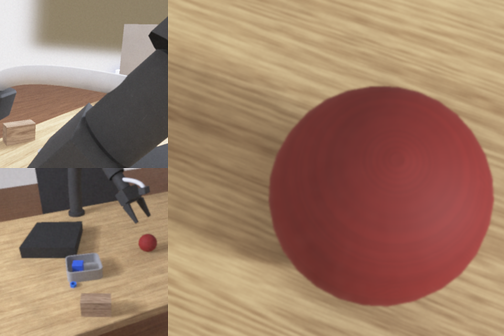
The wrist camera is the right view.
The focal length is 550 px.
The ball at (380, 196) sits 14.0 centimeters from the camera.
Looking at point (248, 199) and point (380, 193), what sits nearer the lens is point (380, 193).
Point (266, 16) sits 22.9 centimeters from the camera.
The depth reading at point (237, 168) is 20.7 centimeters.
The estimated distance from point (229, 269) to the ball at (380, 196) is 7.9 centimeters.
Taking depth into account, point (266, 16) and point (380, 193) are 11.9 centimeters apart.
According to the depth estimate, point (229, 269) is 19.5 centimeters from the camera.
